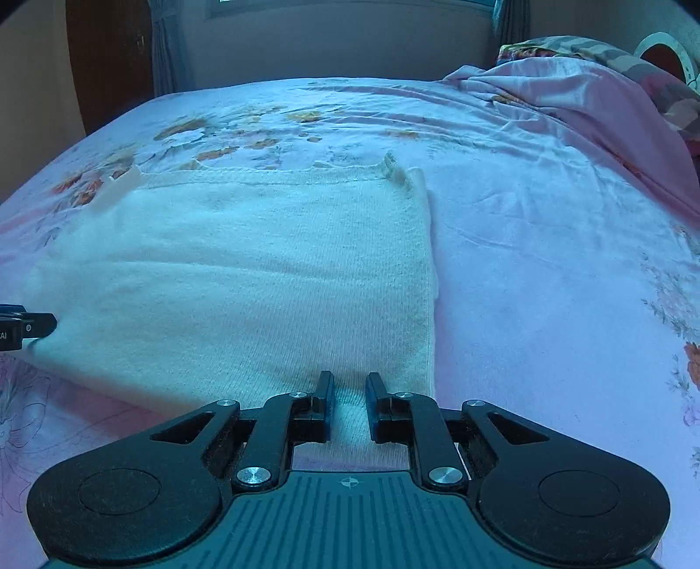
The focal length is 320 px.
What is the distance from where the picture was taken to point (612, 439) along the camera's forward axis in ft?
0.420

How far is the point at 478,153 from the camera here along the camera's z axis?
38.2 centimetres

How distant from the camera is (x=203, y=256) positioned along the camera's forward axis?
0.227 metres

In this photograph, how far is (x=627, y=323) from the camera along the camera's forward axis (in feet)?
0.606

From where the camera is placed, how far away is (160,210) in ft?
0.926

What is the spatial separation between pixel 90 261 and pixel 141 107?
1083 mm

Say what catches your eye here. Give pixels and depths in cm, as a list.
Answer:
- crumpled pink cloth [568,96]: 45.8 cm

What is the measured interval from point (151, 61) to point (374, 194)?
84.10 inches

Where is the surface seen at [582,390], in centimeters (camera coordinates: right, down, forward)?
(13.9, 5.1, 15.2)

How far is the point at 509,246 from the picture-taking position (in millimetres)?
241

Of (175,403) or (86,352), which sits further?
(86,352)

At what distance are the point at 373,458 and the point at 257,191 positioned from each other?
0.270 metres

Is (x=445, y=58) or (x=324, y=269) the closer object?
(x=324, y=269)

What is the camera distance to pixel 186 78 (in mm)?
1430

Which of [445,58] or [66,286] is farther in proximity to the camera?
[445,58]

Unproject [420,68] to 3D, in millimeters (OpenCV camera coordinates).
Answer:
(384, -1238, 1381)

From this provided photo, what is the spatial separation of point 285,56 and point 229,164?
156.9 centimetres

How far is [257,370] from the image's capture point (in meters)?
0.163
